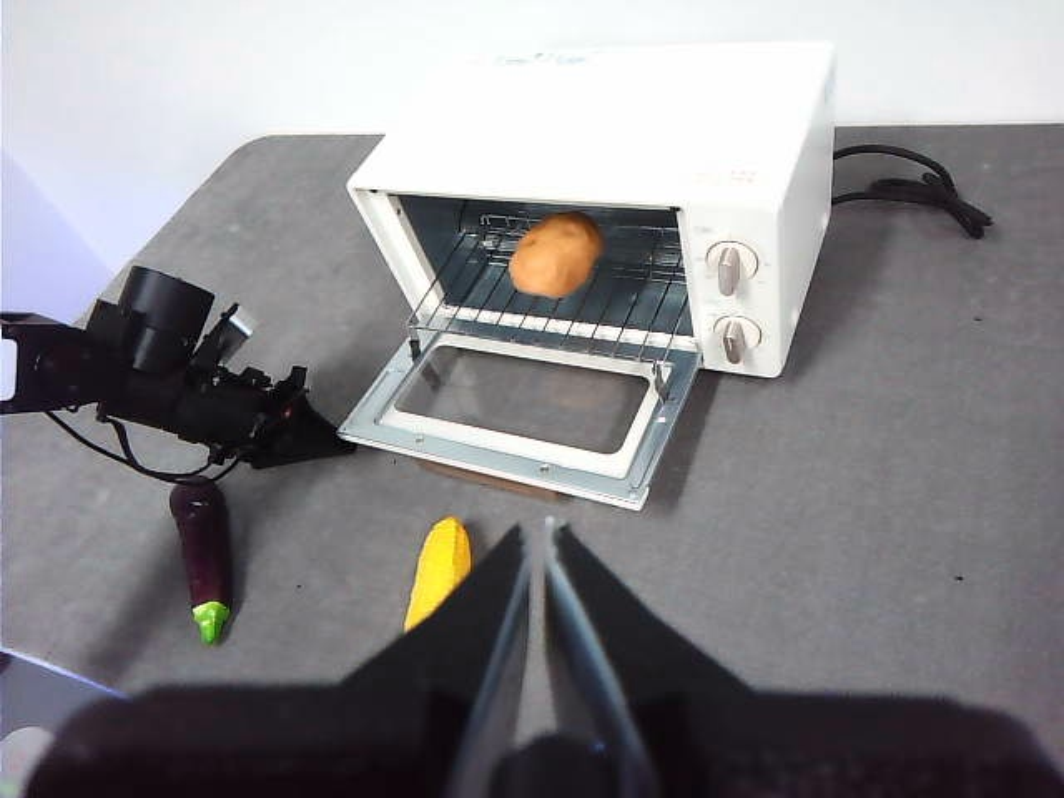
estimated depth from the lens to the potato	61.2 cm.
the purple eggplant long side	14.5 cm.
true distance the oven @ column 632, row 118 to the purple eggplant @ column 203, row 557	50.9 cm.
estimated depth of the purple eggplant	64.2 cm.
